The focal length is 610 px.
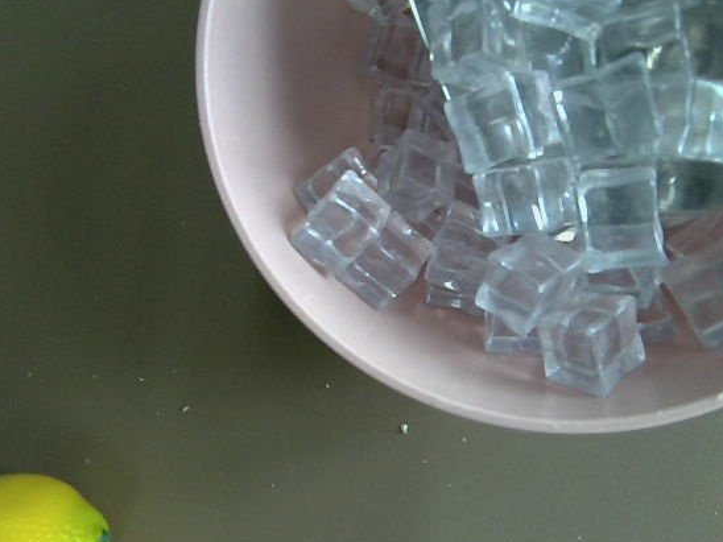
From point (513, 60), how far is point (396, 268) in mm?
75

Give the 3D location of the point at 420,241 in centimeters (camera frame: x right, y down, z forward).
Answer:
(2.1, -1.0, 21.5)

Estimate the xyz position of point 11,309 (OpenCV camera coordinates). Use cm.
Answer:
(-16.8, 1.8, 29.1)

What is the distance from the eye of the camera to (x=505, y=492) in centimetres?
26.6

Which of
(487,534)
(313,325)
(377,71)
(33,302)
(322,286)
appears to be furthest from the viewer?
(33,302)

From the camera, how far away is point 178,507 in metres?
0.28

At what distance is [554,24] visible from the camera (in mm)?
172

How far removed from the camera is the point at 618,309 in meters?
0.18

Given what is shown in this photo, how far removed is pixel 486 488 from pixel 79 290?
0.21 m

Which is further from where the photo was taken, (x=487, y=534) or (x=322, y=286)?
(x=487, y=534)

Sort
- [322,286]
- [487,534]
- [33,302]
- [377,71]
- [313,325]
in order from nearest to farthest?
[313,325]
[322,286]
[377,71]
[487,534]
[33,302]

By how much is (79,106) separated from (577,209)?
230mm

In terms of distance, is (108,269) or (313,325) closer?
(313,325)

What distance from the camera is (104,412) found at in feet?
0.94

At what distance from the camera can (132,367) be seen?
0.28 m

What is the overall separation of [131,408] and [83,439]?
29 mm

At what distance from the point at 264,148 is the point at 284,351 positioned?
0.11 metres

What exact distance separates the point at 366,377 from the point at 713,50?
17.8 cm

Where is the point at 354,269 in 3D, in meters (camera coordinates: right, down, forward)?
(-0.002, 0.000, 0.205)

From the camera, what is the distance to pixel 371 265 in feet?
0.67

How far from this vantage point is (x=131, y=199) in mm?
283

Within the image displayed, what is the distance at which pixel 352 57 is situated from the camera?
244 mm

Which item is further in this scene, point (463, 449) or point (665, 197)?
point (463, 449)
